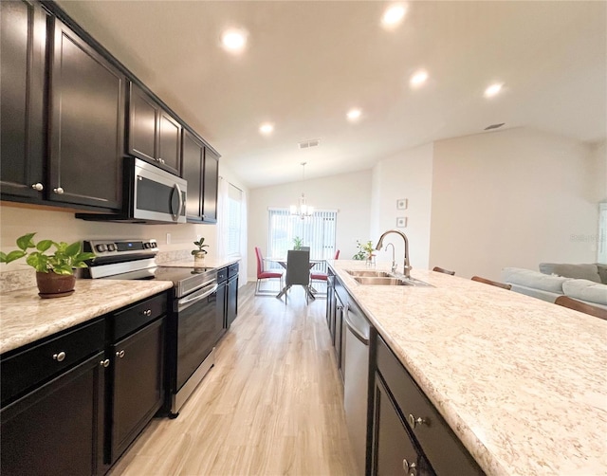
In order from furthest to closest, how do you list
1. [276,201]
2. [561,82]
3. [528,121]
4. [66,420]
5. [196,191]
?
[276,201] > [528,121] > [561,82] > [196,191] > [66,420]

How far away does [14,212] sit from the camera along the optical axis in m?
1.24

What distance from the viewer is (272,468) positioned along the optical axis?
130cm

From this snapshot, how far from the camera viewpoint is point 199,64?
1751 millimetres

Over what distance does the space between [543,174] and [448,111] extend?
300 centimetres

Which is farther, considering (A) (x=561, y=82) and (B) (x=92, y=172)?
(A) (x=561, y=82)

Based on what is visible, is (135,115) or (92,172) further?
(135,115)

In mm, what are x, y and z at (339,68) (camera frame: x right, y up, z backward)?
(311, 1482, -2139)

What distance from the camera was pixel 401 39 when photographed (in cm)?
193

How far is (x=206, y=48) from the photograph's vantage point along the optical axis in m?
1.64

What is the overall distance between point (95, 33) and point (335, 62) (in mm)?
1626

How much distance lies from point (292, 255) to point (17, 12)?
3.72m

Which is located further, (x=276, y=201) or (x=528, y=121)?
(x=276, y=201)

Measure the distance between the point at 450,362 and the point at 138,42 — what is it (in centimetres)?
225

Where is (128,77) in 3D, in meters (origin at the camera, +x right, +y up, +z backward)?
(-1.09, 1.00, -1.52)

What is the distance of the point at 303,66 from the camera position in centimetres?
203

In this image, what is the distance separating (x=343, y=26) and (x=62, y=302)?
227 centimetres

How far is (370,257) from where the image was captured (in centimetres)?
292

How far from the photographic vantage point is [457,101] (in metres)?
3.28

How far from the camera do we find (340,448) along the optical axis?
1443 millimetres

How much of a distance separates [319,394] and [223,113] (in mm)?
2729

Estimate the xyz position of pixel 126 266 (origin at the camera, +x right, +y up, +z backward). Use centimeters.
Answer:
(-134, -22, -186)

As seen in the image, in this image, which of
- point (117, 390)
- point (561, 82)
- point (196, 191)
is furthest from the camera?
point (561, 82)
